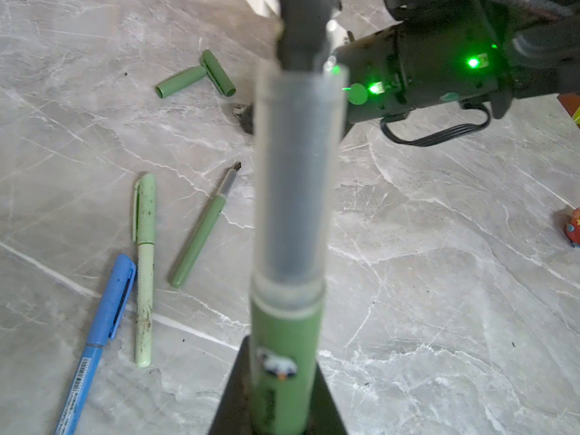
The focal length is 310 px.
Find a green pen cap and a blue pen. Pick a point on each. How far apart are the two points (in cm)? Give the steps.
Green pen cap: pixel (217, 75), depth ≈ 34.4 cm
Blue pen: pixel (113, 303), depth ≈ 22.2 cm
Gap in the image plane ≈ 19.6 cm
Depth gap = 34.4 − 22.2 = 12.2 cm
Distance = √(gap in the image plane² + depth gap²) = √(19.6² + 12.2²) = 23.1 cm
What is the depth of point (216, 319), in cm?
24.7
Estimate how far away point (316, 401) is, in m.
0.070
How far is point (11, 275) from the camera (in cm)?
22.1
